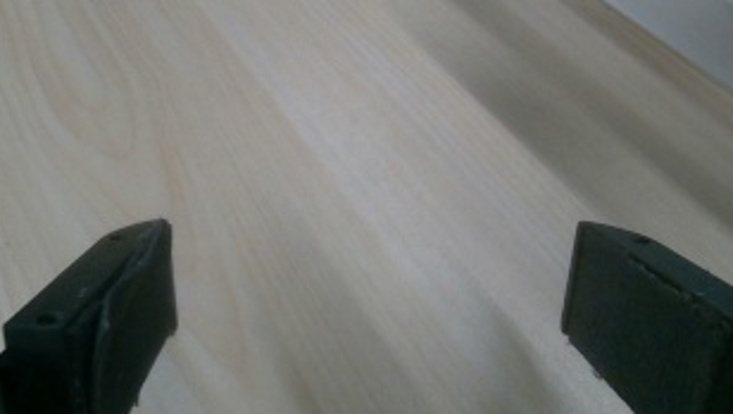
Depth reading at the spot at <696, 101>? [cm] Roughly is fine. Approximately 16 centimeters.
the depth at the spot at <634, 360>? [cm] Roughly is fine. Approximately 8 centimeters.
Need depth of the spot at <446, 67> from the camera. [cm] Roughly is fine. Approximately 17 centimeters.
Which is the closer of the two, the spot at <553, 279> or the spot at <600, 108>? The spot at <553, 279>.
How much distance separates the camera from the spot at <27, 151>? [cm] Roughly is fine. Approximately 16 centimeters.
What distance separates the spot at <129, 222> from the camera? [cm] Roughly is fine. Approximately 15 centimeters.
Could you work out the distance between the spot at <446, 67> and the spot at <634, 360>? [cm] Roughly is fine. Approximately 11 centimeters.
